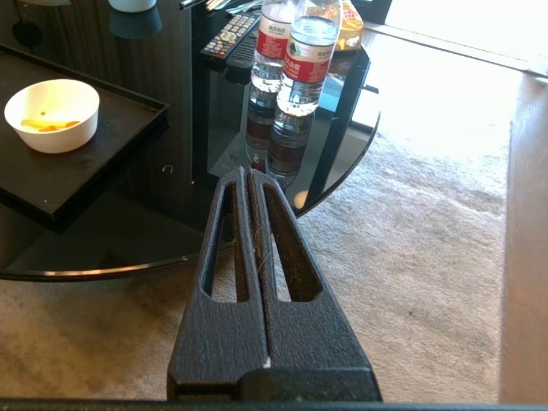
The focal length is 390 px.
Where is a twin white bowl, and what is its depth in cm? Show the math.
Location: (62, 98)
Edges: (5, 116), (97, 116)
Apparent size = 97 - 5 = 92 px
Physical size ≈ 12.2 cm
Distance from the camera = focal length × physical size / apparent size = 390 × 12.2 / 92 = 51.7 cm
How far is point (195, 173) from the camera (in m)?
0.514
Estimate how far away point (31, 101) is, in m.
0.546
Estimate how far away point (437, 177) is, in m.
1.173
